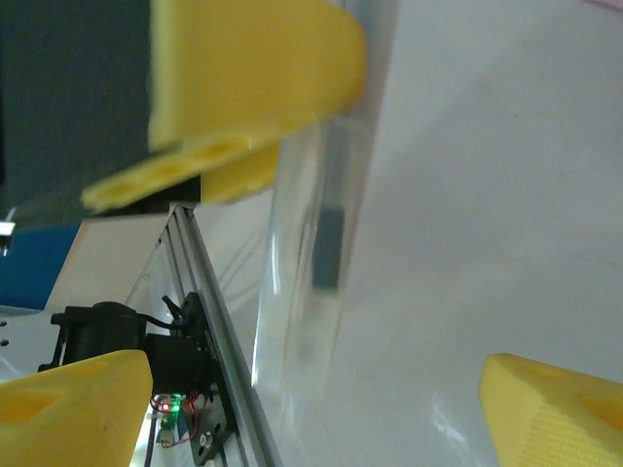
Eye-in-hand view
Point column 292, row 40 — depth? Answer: 7.3 cm
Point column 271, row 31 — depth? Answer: 7.0 cm
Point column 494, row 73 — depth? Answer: 25.2 cm
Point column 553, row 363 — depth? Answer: 18.1 cm
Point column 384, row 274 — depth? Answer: 27.6 cm
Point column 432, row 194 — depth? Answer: 26.3 cm
